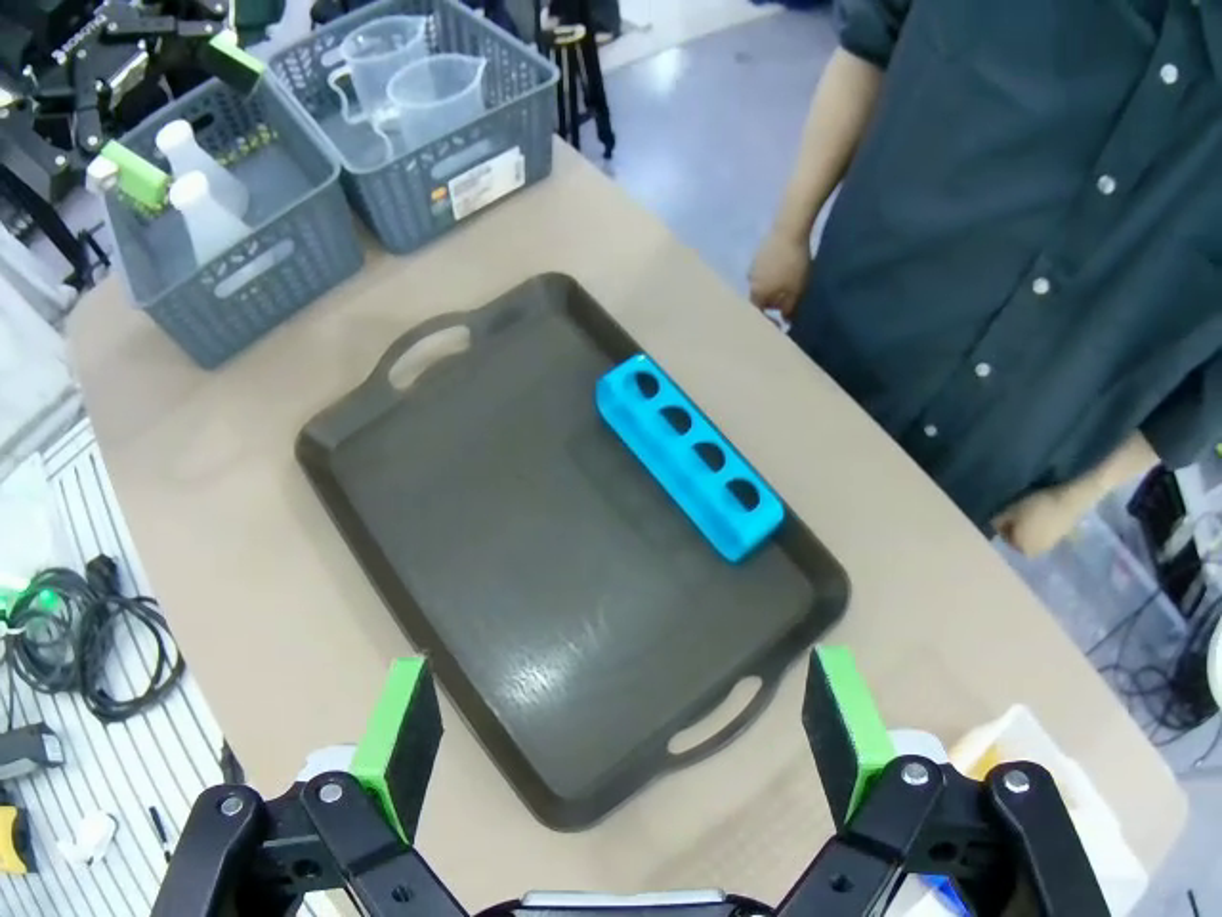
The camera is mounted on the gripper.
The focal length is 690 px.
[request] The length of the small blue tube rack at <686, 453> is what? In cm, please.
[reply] 17.1 cm.
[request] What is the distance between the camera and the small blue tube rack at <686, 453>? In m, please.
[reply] 0.501 m.
